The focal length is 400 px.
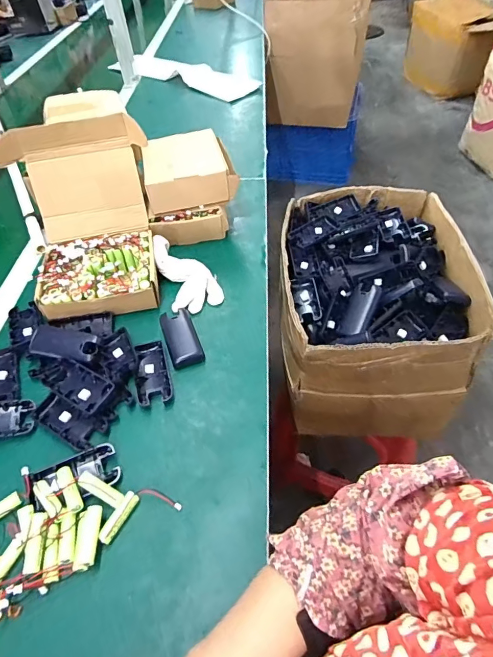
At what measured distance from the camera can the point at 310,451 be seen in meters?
1.218

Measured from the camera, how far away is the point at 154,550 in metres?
0.414

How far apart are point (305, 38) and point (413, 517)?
1.727m

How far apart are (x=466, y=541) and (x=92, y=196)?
633 mm

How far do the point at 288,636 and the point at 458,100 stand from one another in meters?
2.797

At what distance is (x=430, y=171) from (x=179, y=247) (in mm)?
1703

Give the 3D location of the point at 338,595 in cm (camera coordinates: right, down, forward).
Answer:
(7.3, 21.5, 34.4)

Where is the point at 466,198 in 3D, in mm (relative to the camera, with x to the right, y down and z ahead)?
(974, -585, 1793)

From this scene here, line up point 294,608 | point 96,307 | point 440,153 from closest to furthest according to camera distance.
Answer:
1. point 294,608
2. point 96,307
3. point 440,153

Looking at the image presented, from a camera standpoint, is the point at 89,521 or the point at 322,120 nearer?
the point at 89,521

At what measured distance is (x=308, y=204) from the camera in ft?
2.505

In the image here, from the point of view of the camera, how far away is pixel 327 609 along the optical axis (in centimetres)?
34.3

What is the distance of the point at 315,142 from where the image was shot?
185.4 cm

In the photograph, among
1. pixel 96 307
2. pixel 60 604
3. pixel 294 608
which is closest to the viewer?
pixel 294 608

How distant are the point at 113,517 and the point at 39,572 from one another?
3.08 inches

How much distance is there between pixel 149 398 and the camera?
511 mm

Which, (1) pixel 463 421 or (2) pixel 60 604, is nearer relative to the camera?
(2) pixel 60 604

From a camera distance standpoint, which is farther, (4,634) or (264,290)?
(264,290)

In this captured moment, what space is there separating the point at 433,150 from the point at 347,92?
0.618m

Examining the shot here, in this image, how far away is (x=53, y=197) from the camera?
61.3 centimetres

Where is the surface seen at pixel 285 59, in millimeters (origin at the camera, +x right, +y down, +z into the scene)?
(156, -1097, 1574)

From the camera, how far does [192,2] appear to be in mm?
1894

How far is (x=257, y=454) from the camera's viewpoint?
0.465 meters
